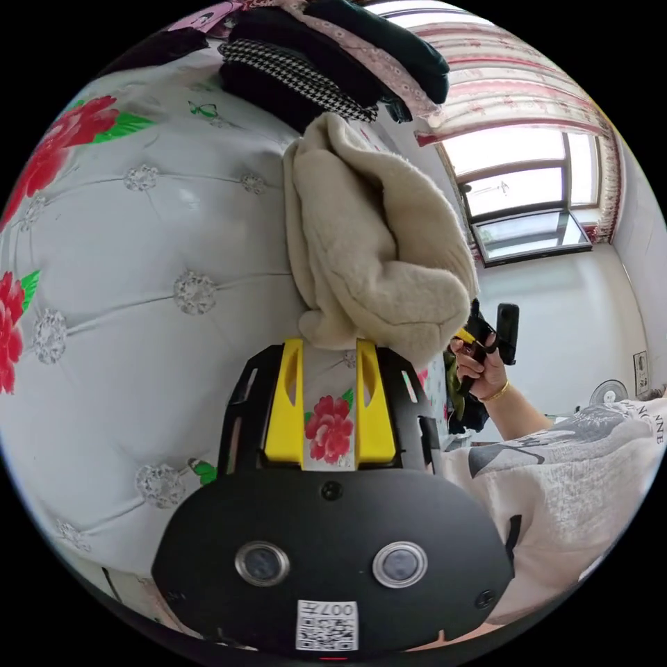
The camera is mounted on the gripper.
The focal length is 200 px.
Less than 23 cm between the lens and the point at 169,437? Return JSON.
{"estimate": true}

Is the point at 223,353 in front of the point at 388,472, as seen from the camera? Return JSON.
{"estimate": false}

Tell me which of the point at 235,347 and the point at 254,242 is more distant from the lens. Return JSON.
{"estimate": "point at 254,242"}

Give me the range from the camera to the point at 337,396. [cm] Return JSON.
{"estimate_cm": 25.4}

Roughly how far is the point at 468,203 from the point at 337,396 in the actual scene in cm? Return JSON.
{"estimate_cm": 265.6}

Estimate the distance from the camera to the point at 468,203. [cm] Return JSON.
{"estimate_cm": 162.8}

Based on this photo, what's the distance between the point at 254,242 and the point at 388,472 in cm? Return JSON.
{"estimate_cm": 21.5}

